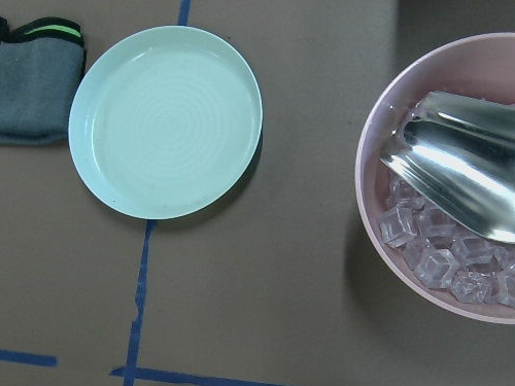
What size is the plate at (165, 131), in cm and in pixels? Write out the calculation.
Actual span ≈ 18.4 cm
Edges: (69, 122), (261, 122)
Span in pixels = 261 - 69 = 192 px
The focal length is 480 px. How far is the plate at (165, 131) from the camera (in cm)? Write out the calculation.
Distance = focal length · actual span / span in pixels = 480 · 18.4 / 192 = 46.0 cm
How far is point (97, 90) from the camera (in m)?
0.46
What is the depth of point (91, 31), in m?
0.48
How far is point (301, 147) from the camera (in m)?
0.44
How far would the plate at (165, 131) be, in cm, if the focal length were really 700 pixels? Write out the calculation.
Distance = focal length · actual span / span in pixels = 700 · 18.4 / 192 = 67.1 cm
